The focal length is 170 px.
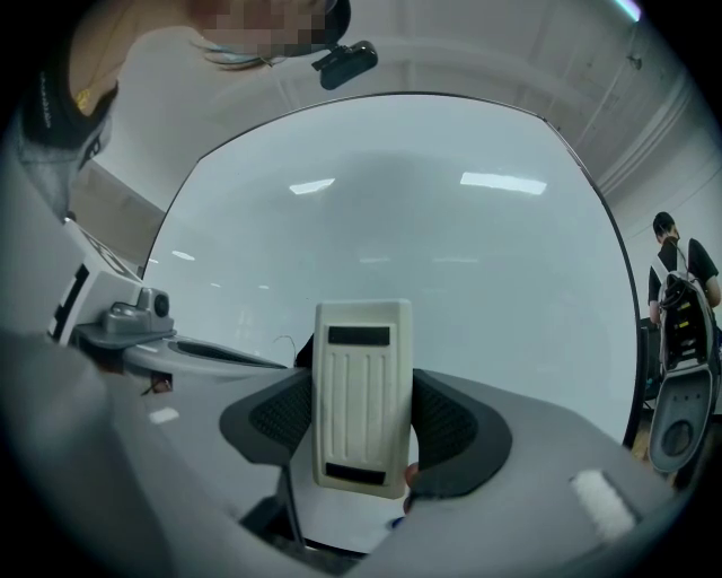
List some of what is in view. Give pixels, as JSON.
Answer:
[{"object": "ribbed eraser", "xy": [361, 395]}]

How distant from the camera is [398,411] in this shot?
0.203 feet

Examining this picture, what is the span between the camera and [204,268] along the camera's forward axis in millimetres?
272

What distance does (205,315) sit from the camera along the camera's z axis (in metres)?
0.257

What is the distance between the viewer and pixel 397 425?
0.060m
